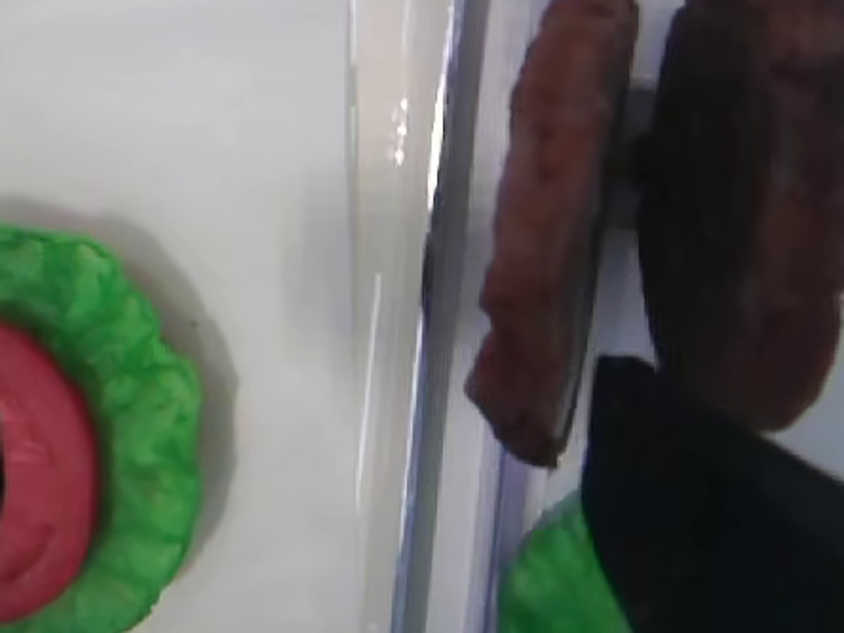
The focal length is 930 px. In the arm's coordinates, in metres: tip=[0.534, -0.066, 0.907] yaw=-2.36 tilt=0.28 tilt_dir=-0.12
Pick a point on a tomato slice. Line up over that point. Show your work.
Tomato slice: at (37, 552)
Going straight down, the gripper lands at: (369, 254)
Gap right in the image ≈ -0.078 m
Gap up in the image ≈ -0.071 m
Image right, in the arm's axes = (cos(yaw), sin(yaw)) = (cos(-2.36), sin(-2.36)) = (-0.710, -0.704)
Image up, in the arm's axes = (-sin(yaw), cos(yaw)) = (0.704, -0.710)
Move = gap right × image right + gap up × image up = -0.078 × (-0.710, -0.704) + (-0.071) × (0.704, -0.710) = (0.005, 0.105) m
Target = tip + move = (0.534, -0.066) + (0.005, 0.105) = (0.539, 0.039) m
Length of the move = √(0.005² + 0.105²) = 0.105 m
Lined up before moving (within 0.02 m)? 0.105 ≥ 0.02, so no
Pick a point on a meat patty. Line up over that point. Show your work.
Meat patty: at (575, 76)
Going straight down, the gripper lands at: (369, 254)
Gap right in the image ≈ 0.038 m
Gap up in the image ≈ 0.044 m
Image right, in the arm's axes = (cos(yaw), sin(yaw)) = (cos(-2.36), sin(-2.36)) = (-0.710, -0.704)
Image up, in the arm's axes = (-sin(yaw), cos(yaw)) = (0.704, -0.710)
Move = gap right × image right + gap up × image up = 0.038 × (-0.710, -0.704) + 0.044 × (0.704, -0.710) = (0.004, -0.058) m
Target = tip + move = (0.534, -0.066) + (0.004, -0.058) = (0.538, -0.124) m
Length of the move = √(0.004² + (-0.058)²) = 0.058 m
Lined up before moving (within 0.02 m)? 0.058 ≥ 0.02, so no
